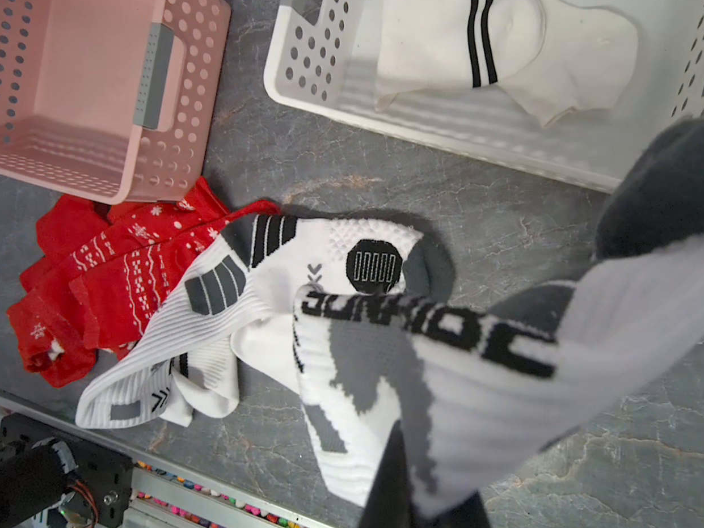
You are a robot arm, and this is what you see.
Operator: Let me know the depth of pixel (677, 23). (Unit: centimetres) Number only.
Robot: 22.5
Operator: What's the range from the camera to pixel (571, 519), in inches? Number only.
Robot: 11.4
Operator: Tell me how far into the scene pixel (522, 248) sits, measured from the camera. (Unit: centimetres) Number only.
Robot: 29.0
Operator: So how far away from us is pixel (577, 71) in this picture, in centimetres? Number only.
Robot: 25.3
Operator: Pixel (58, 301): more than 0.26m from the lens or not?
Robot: Yes.
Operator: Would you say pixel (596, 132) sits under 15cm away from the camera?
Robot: No.
